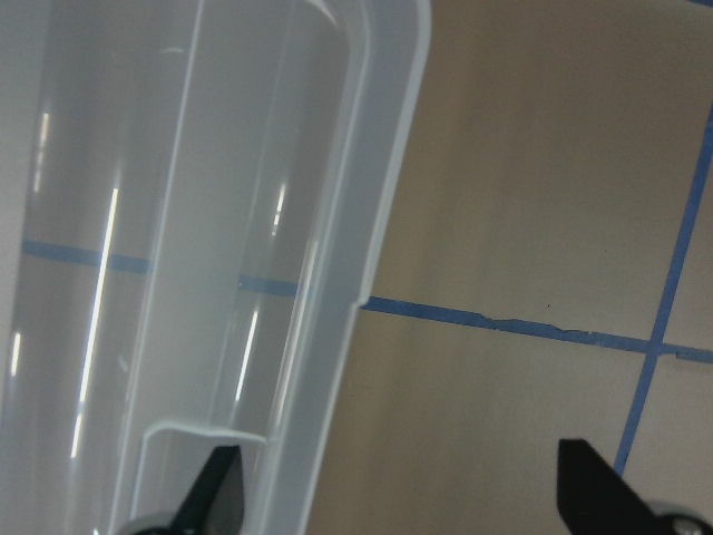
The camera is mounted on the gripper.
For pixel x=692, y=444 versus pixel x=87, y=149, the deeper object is pixel x=692, y=444.
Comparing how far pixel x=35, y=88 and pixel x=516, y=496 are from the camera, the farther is pixel x=516, y=496.
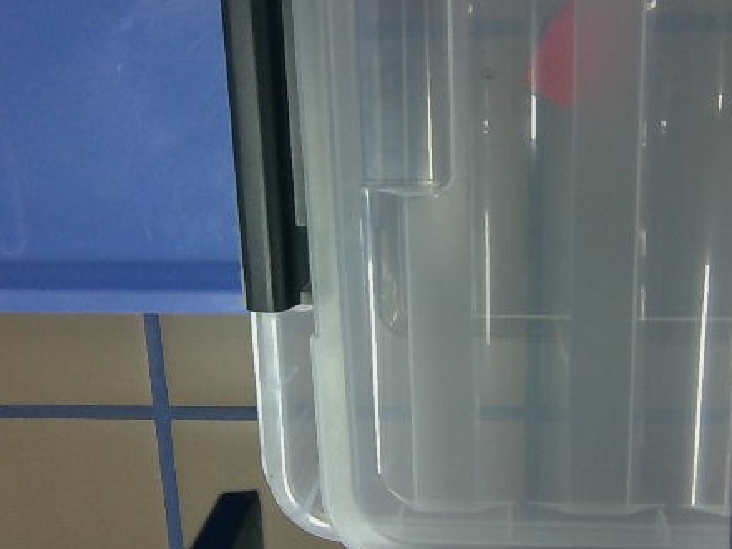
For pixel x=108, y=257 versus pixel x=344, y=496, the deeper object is pixel x=108, y=257.
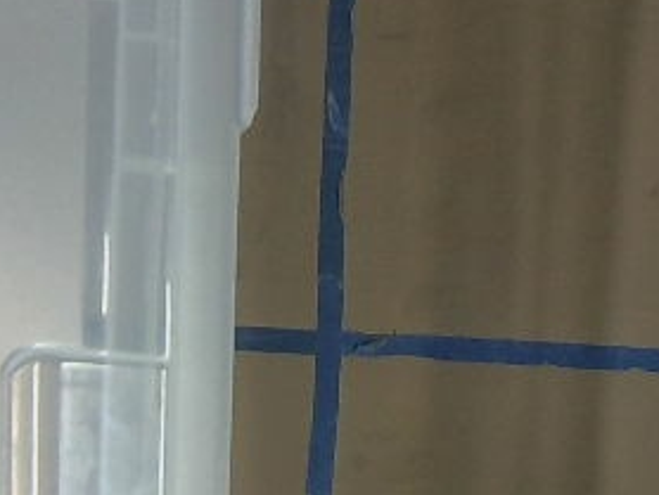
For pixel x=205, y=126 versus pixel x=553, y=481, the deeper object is pixel x=553, y=481.
